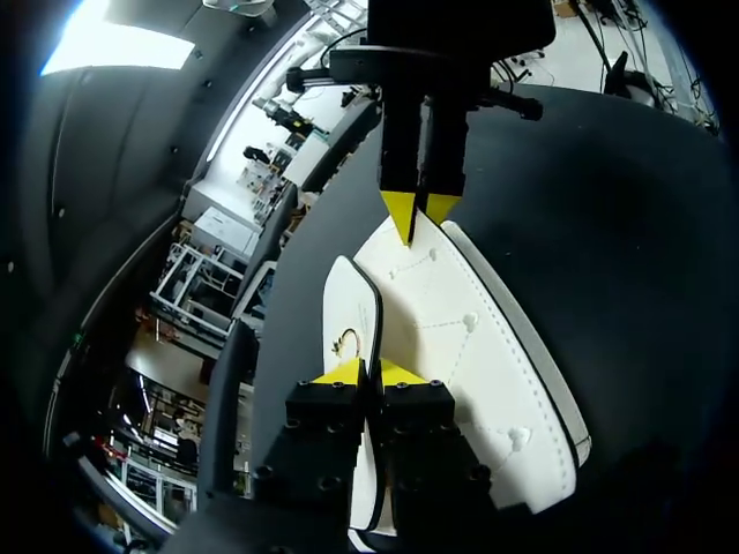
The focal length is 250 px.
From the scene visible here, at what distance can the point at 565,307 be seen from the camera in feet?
0.331

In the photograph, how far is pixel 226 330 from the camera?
2744 mm

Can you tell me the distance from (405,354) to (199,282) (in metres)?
4.095

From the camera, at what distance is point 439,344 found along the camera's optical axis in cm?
11.4

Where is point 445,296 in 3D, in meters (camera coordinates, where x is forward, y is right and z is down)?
(0.115, 0.037, 0.010)

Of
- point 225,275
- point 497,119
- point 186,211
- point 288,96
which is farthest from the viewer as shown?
point 186,211

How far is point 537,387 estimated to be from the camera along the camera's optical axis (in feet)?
0.216

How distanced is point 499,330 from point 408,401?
4.5cm

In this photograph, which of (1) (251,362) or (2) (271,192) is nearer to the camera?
(1) (251,362)

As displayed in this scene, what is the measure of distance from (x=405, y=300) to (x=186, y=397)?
201.80 inches

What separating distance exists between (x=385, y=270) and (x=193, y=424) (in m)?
5.648

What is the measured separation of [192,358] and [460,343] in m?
5.303

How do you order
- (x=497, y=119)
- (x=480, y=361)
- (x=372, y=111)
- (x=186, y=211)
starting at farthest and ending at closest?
(x=186, y=211) → (x=372, y=111) → (x=497, y=119) → (x=480, y=361)

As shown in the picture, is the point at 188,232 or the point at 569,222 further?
the point at 188,232

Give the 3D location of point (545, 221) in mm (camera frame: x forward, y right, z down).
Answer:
(131, 119, -36)

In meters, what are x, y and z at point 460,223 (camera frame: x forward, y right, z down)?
(0.200, 0.079, -0.045)

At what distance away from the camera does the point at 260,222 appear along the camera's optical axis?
4981 millimetres

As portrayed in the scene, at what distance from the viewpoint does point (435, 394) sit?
0.078 meters

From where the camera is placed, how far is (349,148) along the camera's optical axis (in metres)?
1.323

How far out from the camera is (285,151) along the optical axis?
441.5cm

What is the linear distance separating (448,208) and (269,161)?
5150 millimetres

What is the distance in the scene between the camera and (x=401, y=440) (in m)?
0.064
